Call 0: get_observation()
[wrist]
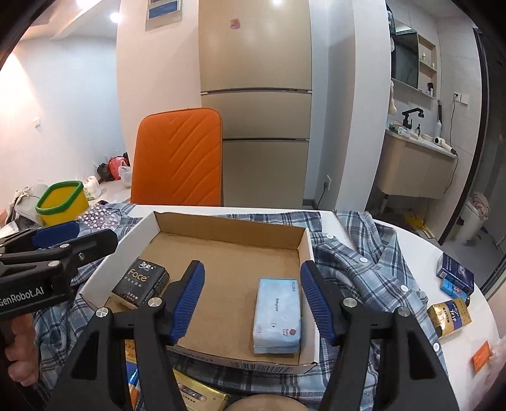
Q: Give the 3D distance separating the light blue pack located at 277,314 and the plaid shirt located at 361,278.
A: About 10.7 centimetres.
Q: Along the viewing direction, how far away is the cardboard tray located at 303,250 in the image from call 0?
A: About 24.0 centimetres.
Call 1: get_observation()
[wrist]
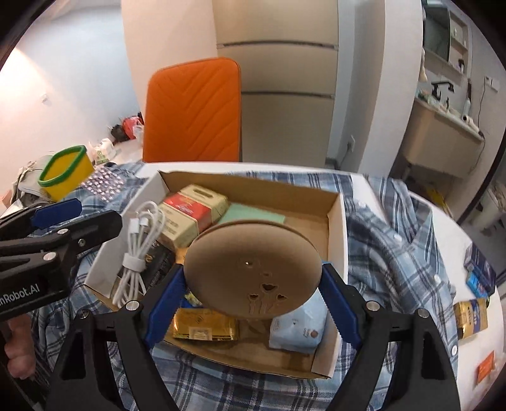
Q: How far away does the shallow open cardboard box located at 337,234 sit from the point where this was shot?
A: About 18.2 centimetres.
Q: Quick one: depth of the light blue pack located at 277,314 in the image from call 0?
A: About 16.3 centimetres.
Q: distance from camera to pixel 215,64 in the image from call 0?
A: About 68.0 centimetres.
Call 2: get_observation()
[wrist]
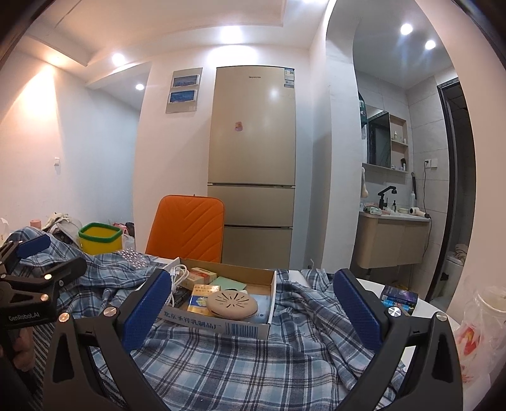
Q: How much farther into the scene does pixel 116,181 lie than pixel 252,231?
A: About 158.8 centimetres.
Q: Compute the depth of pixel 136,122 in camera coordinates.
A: About 295.8 centimetres.
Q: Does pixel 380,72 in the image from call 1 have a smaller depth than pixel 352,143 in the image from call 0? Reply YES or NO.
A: YES.
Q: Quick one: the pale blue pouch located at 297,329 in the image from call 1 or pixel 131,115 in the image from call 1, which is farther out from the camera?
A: Pixel 131,115 in the image from call 1.
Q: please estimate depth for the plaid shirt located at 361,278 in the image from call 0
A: About 19.0 centimetres.
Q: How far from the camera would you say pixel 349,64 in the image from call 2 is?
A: About 103.5 centimetres.
